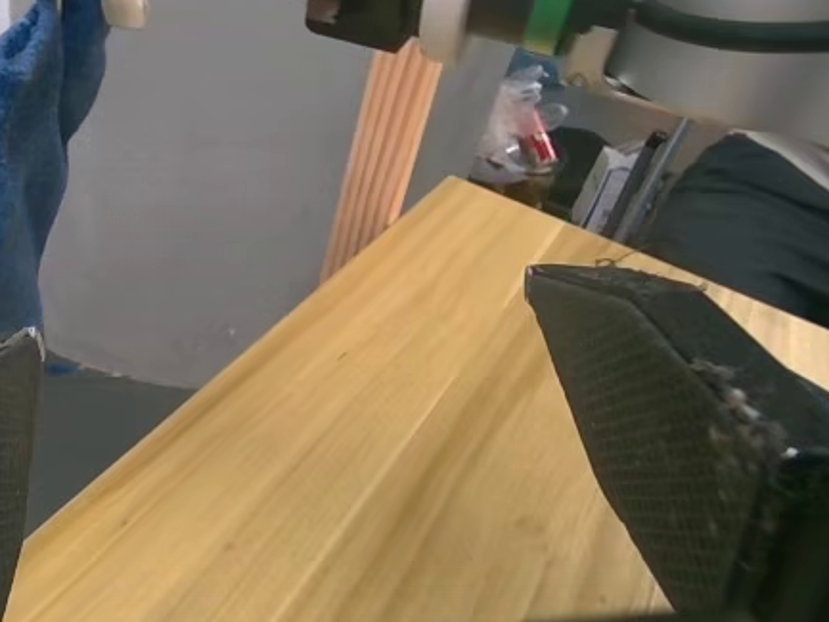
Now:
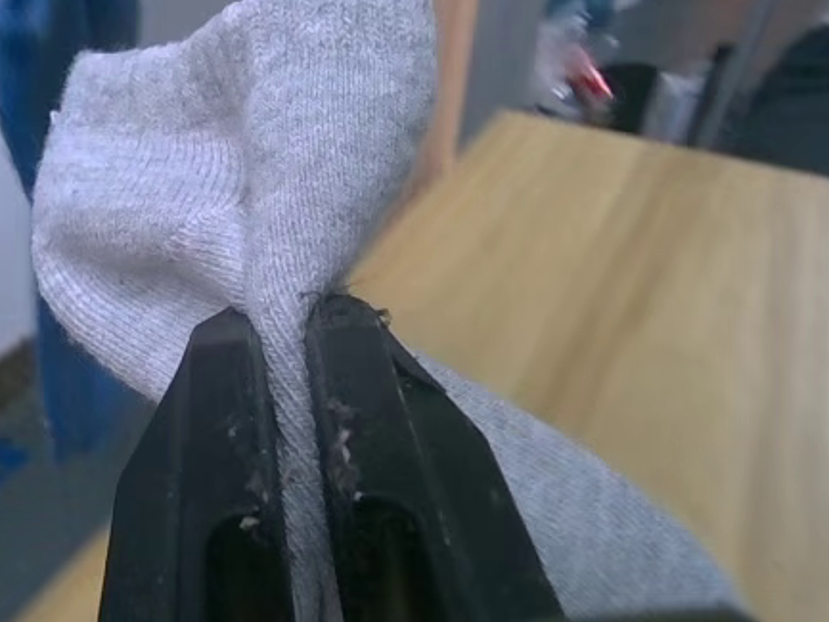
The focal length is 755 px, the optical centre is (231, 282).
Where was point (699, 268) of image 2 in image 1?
hidden
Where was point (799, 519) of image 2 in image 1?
[629, 565]
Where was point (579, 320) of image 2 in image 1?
[484, 375]
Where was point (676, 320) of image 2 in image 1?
[565, 386]
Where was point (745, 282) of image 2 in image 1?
hidden
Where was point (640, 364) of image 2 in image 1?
[528, 420]
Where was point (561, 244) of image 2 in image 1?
[481, 305]
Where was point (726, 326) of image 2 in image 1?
hidden
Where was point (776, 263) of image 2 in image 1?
hidden
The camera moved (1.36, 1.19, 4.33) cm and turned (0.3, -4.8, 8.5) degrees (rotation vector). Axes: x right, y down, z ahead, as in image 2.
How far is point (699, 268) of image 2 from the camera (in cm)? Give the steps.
In image 1: hidden, so can't triangulate
Depth ≈ 39.0 cm
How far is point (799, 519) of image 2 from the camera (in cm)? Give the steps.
In image 1: (629, 565)
Lens distortion: small
With the camera's turn undone = (629, 565) rotated by (-0.3, 4.8, -8.5) degrees = (755, 514)
Disparity in x = 755 - 799 = -44 px
Pixels from centre = 755 - 231 = 524 px
Depth = (focal length × move right - pixels from centre × move ahead) / disparity = (755 × 1.36 - 524 × 4.33) / (-44) = (1026.8 - 2268.92) / (-44) = -1242.12 / (-44) = 28.2 cm
